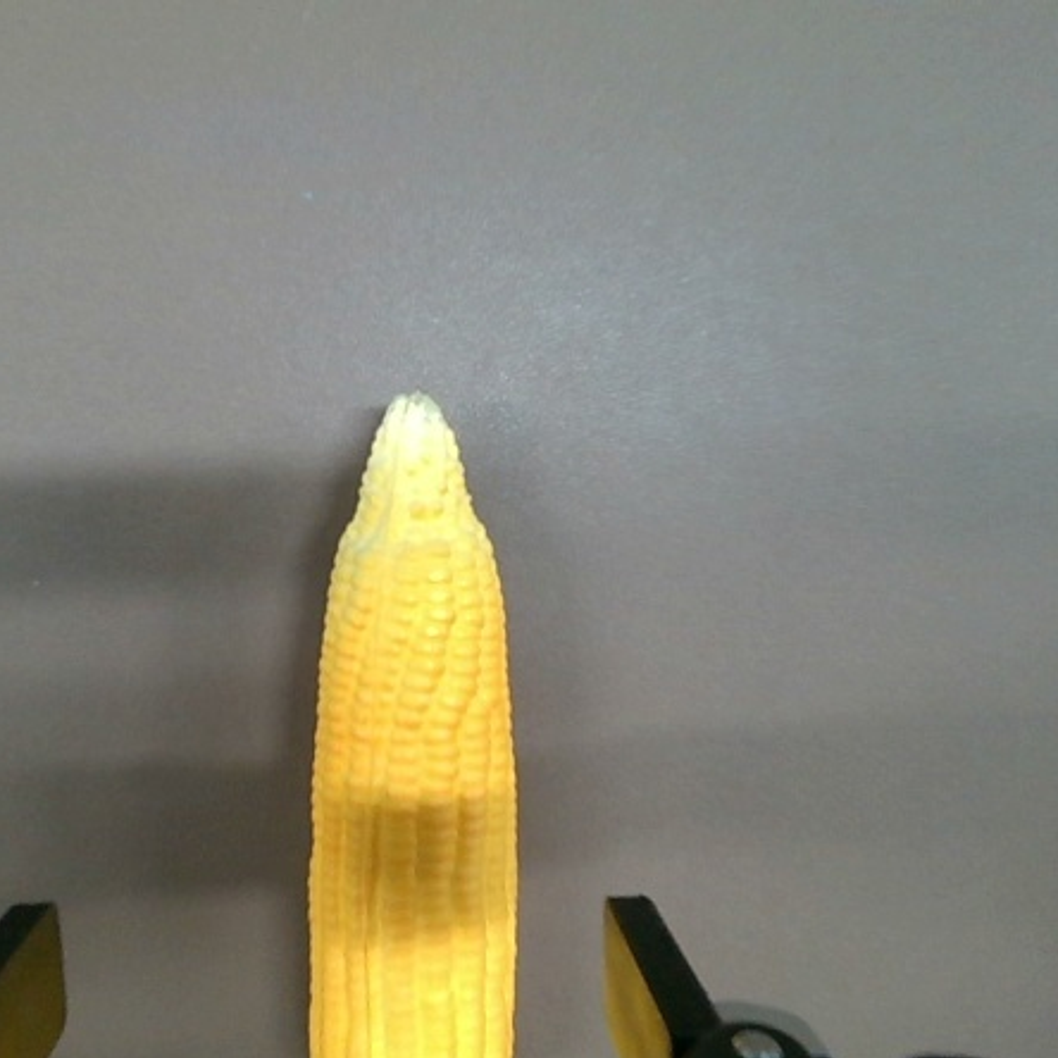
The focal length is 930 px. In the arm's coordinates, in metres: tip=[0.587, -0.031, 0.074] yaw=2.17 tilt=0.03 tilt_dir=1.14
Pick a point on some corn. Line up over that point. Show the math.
Corn: pixel (415, 763)
Going straight down, the gripper lands at: (340, 850)
Error right in the image ≈ 0.015 m
Error up in the image ≈ 0.019 m
Image right, in the arm's axes = (cos(yaw), sin(yaw)) = (cos(2.17), sin(2.17)) = (-0.564, 0.826)
Image up, in the arm's axes = (-sin(yaw), cos(yaw)) = (-0.826, -0.564)
Move = error right × image right + error up × image up = 0.015 × (-0.564, 0.826) + 0.019 × (-0.826, -0.564) = (-0.024, 0.002) m
Target = tip + move = (0.587, -0.031) + (-0.024, 0.002) = (0.563, -0.029) m
Length of the move = √((-0.024)² + 0.002²) = 0.024 m
Lined up to begin with (within 0.02 m)? 0.024 ≥ 0.02, so no
